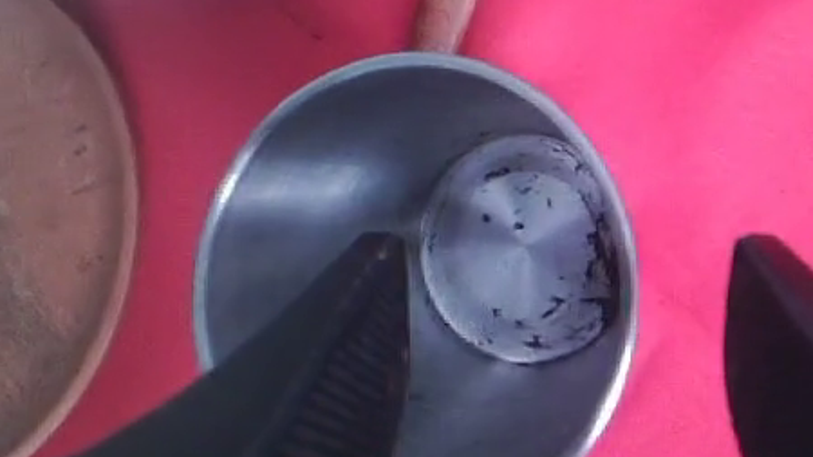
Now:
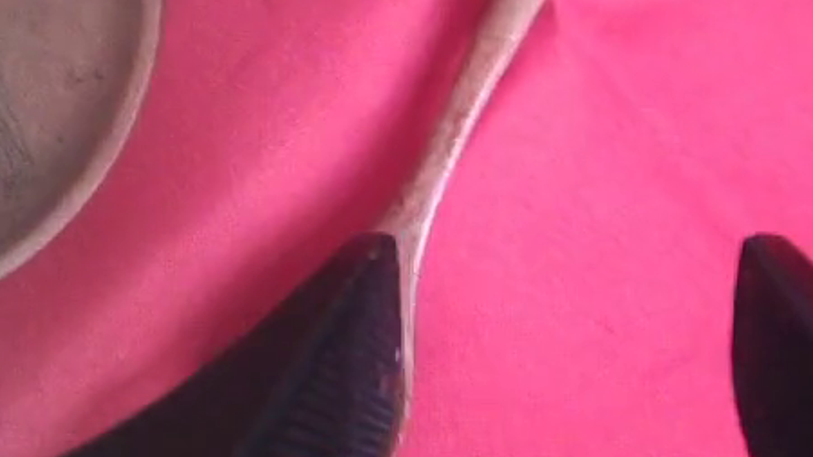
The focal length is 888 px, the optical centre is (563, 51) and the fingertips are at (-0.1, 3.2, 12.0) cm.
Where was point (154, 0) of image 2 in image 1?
[130, 185]
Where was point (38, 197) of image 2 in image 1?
[67, 369]
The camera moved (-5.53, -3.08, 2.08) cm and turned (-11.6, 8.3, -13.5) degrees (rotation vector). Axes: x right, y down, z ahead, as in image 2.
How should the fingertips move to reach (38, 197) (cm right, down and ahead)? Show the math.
In image 1: (67, 369)
Lens distortion: small
With the camera's turn undone = (67, 369) rotated by (11.6, -8.3, 13.5) degrees = (-138, 55)
Shift in x = -138 - 38 = -176 px
Pixels from centre = -138 - 563 = -701 px
Depth = (focal length * move right - pixels from centre * move ahead) / shift = (888 * (-5.53) - (-701) * 2.08) / (-176) = (-4910.64 - (-1458.08)) / (-176) = -3452.56 / (-176) = 19.6 cm
Right of the camera ~ -11.4 cm
Down from the camera ~ 3.2 cm
From the fingertips = (right, down, depth) - fingertips = (-11.4, 3.2, 19.6) - (-0.1, 3.2, 12.0) = (-11.3, 0.0, 7.6) cm
Between the fingers? no
